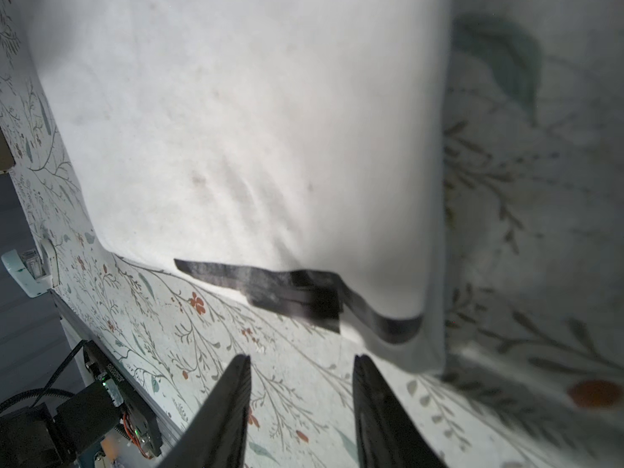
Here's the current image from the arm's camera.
Query: Turning the picture 90 degrees clockwise into portrait, which half would hold the floral worktop covering @ (582,184), the top or bottom?
Result: Bottom
Query: Which direction, left or right, would you tug the floral worktop covering @ (582,184) to get it nearer the middle of the image?
Result: Left
